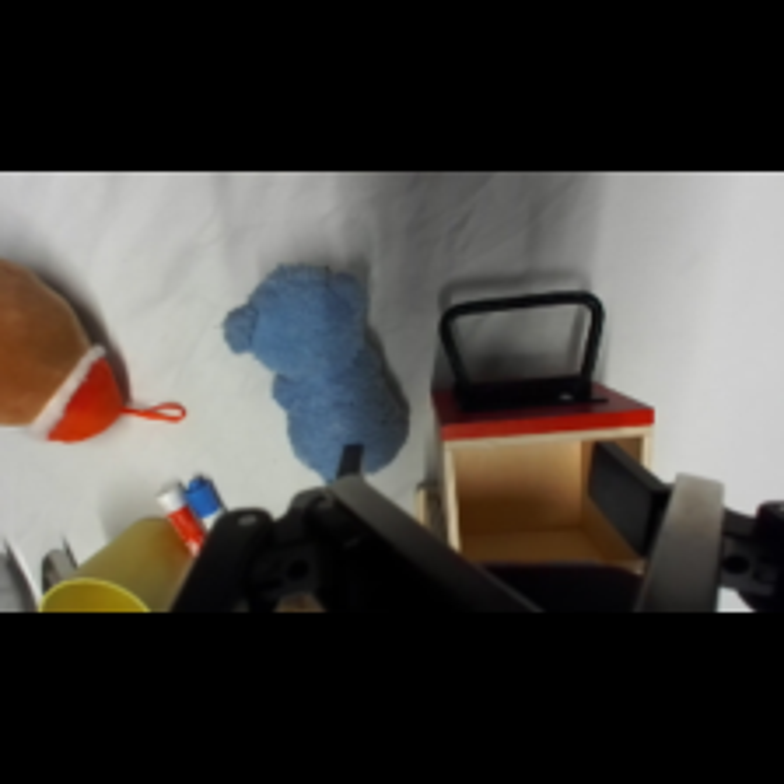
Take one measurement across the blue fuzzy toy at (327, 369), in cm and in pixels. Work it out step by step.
Real size ≈ 13.6 cm
Edge pixels: (271, 278), (386, 462)
Size in pixels = √((386 − 271)² + (462 − 278)²) = 217 px
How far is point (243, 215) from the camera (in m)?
0.277
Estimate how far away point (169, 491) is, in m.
0.329
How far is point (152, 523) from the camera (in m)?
0.342
